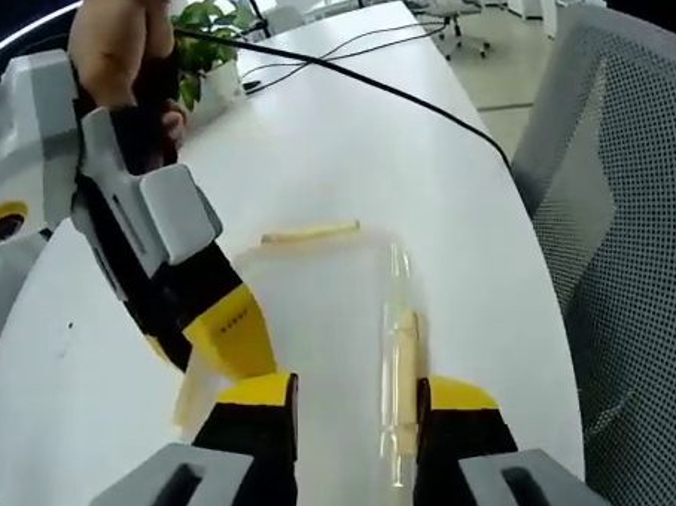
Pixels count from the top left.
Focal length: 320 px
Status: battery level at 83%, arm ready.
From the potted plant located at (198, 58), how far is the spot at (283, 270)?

The actual distance between the potted plant located at (198, 58) and the spot at (283, 270) is close to 59.1 centimeters.

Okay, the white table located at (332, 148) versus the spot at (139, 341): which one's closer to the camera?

Out of the white table located at (332, 148) and the spot at (139, 341), closest to the camera is the spot at (139, 341).

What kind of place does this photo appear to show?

It appears to show an office.

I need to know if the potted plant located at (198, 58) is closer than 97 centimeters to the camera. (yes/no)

Yes.

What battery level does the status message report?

The status message reports a battery level of 83%.

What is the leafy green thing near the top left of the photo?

It is a potted plant.

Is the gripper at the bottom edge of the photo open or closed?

Open

